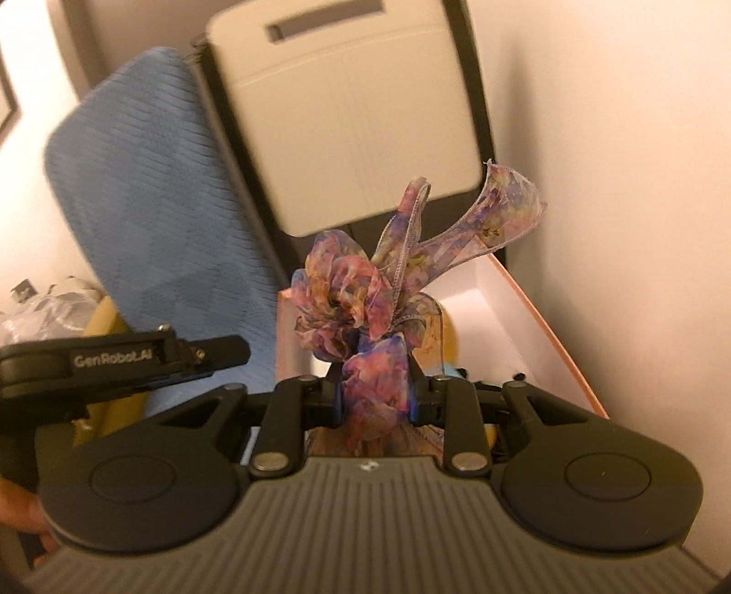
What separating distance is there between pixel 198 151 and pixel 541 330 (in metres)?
0.464

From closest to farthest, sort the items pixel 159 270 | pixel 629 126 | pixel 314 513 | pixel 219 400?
pixel 314 513 → pixel 219 400 → pixel 629 126 → pixel 159 270

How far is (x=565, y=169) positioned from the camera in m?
0.415

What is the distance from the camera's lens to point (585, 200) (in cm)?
39.8

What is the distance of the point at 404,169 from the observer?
0.414 metres

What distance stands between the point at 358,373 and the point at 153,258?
41.8cm

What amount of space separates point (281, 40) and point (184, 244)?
285mm

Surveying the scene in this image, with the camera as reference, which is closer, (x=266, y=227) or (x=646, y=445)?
(x=646, y=445)

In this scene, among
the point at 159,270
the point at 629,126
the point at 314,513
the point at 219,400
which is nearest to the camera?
the point at 314,513

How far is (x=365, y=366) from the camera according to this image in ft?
0.369

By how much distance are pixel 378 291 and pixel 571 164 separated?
0.438 m

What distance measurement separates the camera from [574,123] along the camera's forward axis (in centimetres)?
35.2

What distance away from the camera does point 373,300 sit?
0.118 m

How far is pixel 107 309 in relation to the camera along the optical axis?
52.9 centimetres

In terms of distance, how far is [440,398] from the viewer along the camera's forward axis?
0.315 feet

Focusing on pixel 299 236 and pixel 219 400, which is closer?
pixel 219 400

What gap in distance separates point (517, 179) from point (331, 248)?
0.086m

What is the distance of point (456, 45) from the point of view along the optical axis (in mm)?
335

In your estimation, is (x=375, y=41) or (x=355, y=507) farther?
(x=375, y=41)

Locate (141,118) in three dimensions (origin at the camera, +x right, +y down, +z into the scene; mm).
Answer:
(-278, -219, 296)

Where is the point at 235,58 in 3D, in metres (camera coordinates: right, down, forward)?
(-0.162, -0.286, 0.304)

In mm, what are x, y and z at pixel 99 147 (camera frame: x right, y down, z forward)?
(-347, -196, 296)

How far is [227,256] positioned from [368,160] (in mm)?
220
